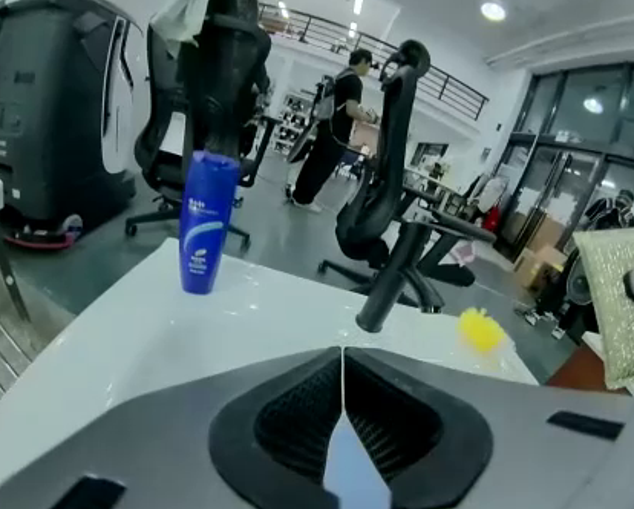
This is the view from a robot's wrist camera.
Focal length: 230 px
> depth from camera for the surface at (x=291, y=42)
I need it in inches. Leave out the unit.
163.8
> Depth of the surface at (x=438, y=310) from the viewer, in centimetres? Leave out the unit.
22.3
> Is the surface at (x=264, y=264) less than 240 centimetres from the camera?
Yep
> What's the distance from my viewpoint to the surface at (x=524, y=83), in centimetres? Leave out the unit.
335.2
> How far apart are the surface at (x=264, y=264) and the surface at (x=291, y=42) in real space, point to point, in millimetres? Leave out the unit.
5779
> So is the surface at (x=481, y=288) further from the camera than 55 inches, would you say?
Yep
